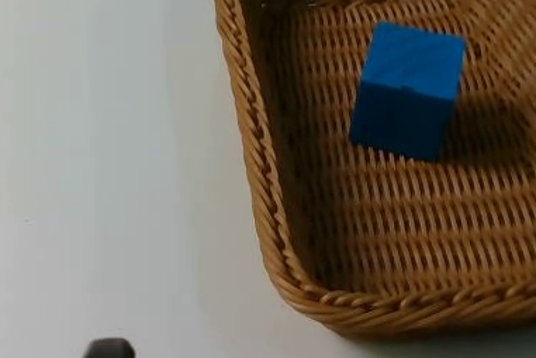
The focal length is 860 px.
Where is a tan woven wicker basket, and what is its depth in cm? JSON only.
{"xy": [501, 233], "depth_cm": 46.5}
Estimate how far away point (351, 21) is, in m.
0.580
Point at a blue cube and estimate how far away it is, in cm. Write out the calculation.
Pixel: (414, 65)
Endpoints: (394, 152), (421, 30)
Apparent size = √((421 − 394)² + (152 − 30)²) = 125 px
Actual size ≈ 7.1 cm
Distance from the camera = focal length × actual size ÷ apparent size = 860 × 7.1 ÷ 125 = 48.8 cm
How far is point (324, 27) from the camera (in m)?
0.578
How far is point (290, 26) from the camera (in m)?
0.580
